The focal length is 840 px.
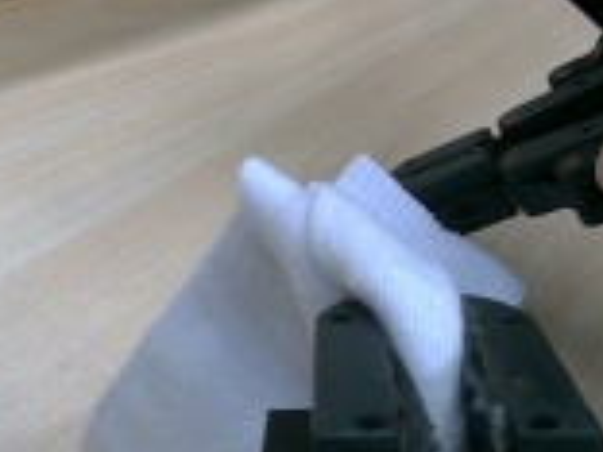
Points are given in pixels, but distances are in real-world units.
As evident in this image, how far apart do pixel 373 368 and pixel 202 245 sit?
0.529 feet

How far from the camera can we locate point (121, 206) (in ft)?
0.79

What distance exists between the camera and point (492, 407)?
82 millimetres

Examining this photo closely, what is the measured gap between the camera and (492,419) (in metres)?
0.08

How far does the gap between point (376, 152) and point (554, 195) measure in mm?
84

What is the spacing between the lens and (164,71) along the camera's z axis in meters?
0.28

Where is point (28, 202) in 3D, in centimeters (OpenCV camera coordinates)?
(-7.2, -0.6, 22.9)

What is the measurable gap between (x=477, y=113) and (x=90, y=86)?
0.542 feet

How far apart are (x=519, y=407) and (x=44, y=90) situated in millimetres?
209

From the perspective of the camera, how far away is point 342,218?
0.12 metres

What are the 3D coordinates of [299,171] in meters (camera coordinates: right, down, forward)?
(0.000, -0.018, 0.285)

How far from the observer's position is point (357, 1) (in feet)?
1.20

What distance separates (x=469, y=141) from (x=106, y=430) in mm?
141

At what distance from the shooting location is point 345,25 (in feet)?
1.15

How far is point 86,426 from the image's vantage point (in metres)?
0.18

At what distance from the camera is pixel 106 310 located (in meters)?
0.22

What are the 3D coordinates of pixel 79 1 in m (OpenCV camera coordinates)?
(-0.072, -0.072, 0.285)
